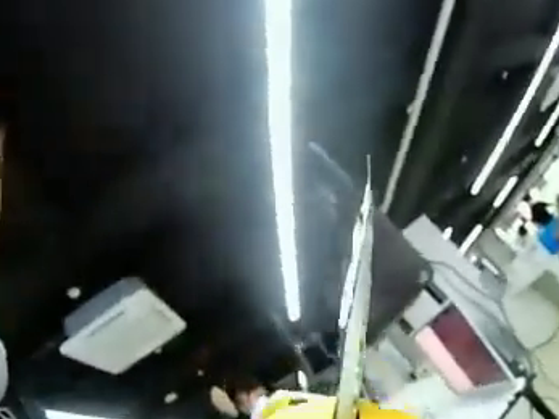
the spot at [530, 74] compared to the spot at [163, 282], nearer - The spot at [163, 282].
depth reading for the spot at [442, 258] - 4.25 m.
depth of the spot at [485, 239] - 4.62 m.
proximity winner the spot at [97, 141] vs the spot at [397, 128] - The spot at [97, 141].
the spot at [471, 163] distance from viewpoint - 4.55 m.
